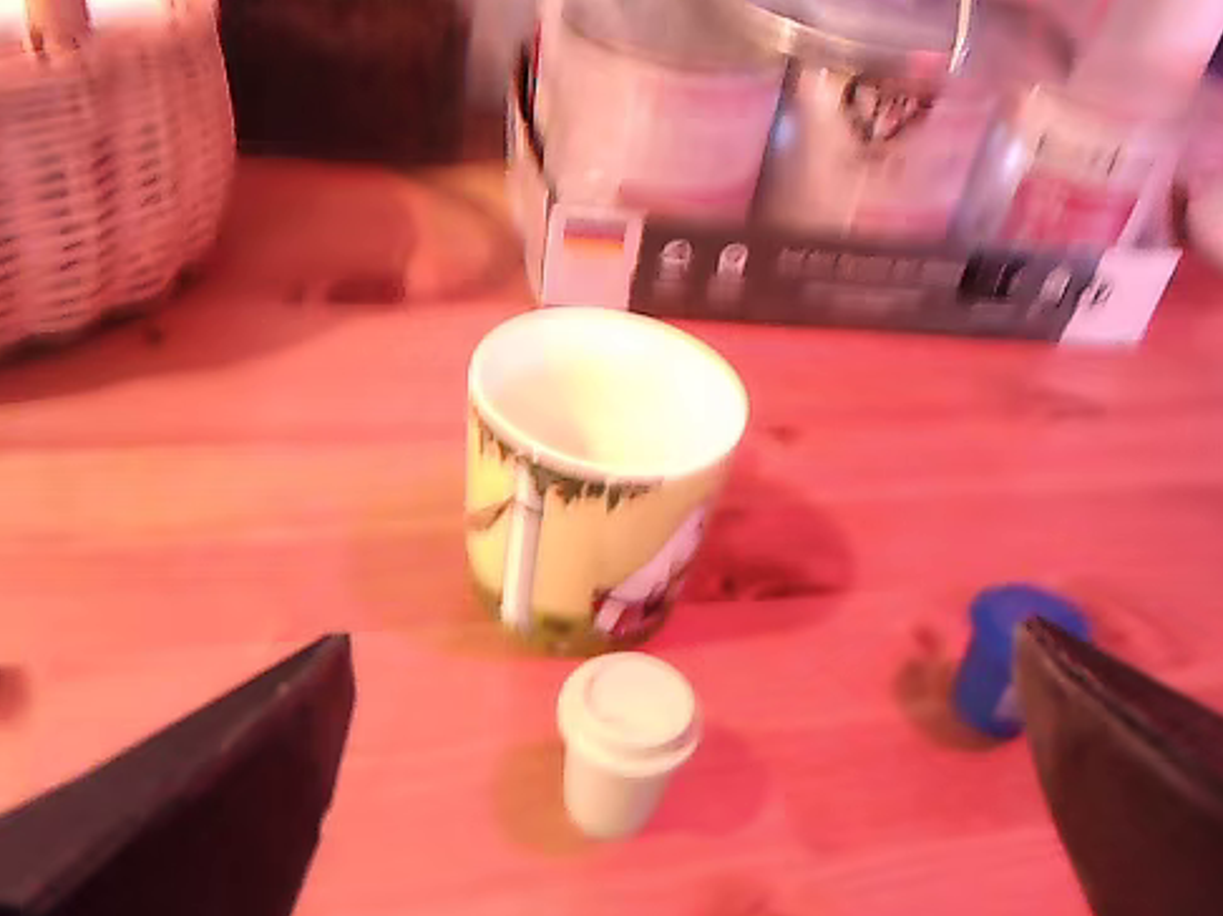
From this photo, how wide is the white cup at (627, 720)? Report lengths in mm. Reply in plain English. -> Maybe 33 mm.
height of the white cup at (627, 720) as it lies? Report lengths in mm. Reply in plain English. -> I'd say 42 mm.
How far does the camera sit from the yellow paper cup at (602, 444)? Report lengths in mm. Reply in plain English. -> Roughly 383 mm.
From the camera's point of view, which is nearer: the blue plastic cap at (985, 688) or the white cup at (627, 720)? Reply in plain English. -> The white cup, I think.
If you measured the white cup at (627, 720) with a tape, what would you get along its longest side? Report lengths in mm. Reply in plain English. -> I'd guess 48 mm.
